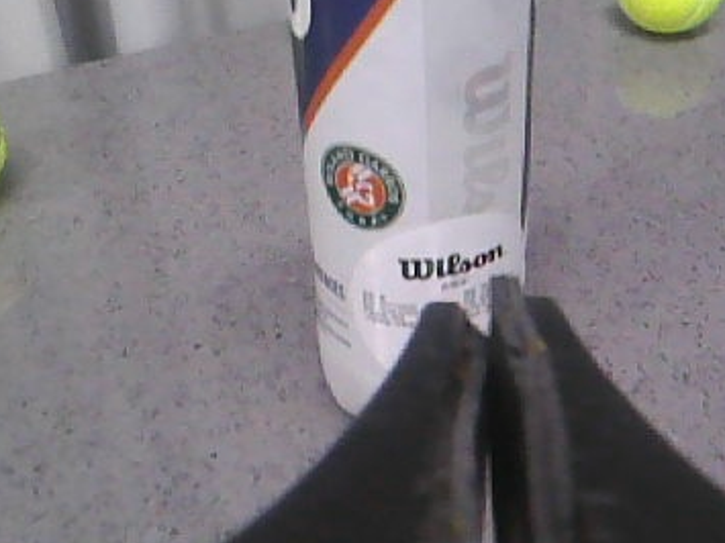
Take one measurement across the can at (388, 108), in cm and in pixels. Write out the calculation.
Physical size ~ 6.9 cm
Edges: (298, 117), (530, 95)
Apparent size = sqrt((530 - 298)**2 + (117 - 95)**2) = 233 px
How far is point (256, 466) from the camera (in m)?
0.35
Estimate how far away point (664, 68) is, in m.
0.60
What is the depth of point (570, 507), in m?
0.07
